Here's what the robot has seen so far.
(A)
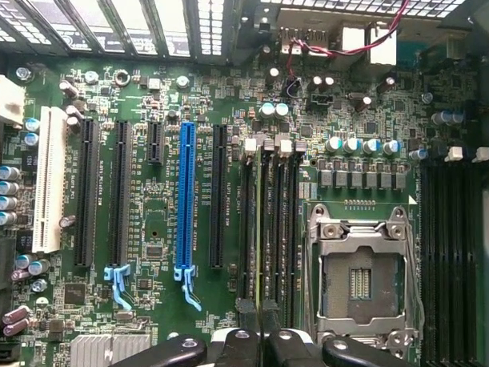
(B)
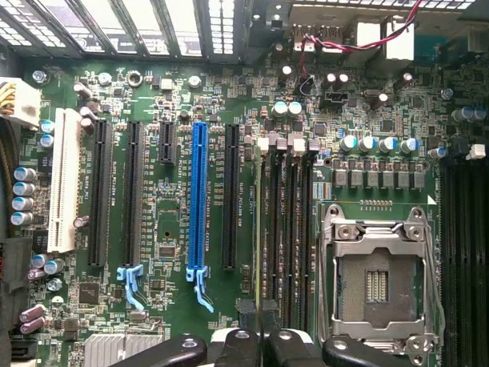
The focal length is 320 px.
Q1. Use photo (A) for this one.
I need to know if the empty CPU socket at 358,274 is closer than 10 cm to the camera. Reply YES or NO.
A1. NO

